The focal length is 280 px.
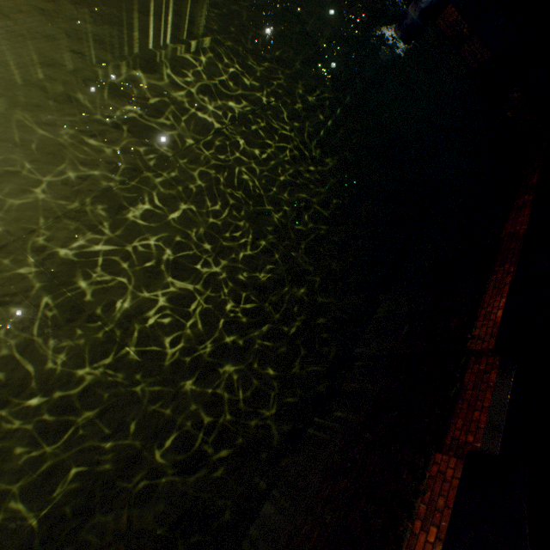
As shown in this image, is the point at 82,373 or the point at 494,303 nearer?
the point at 494,303

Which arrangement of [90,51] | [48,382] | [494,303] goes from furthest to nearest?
[90,51] > [48,382] > [494,303]

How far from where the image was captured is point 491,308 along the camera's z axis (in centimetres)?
505

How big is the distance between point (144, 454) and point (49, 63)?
856cm

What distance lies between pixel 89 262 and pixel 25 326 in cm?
173

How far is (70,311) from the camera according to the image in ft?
19.2

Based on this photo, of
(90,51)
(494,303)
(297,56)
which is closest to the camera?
(494,303)

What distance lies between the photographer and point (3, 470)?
4918 millimetres

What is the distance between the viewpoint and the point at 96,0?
572 cm

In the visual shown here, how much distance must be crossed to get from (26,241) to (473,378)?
9004mm

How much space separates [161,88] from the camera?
7902mm

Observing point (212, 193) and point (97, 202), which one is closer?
point (97, 202)

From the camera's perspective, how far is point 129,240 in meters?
6.94

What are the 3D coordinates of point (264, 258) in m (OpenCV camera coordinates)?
(-0.33, -0.51, 8.35)

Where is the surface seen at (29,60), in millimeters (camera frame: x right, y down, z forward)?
(-5050, -4413, 5660)

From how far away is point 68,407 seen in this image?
553 cm

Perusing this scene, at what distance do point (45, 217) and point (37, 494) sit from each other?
5.40 metres

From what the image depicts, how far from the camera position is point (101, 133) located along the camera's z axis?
693cm

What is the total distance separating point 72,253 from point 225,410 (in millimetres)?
5021

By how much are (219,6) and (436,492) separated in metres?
15.3

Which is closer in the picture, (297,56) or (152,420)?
(152,420)

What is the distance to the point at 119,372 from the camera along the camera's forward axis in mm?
5918

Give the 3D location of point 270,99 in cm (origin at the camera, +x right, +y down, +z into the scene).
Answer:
(-18, -652, 1020)
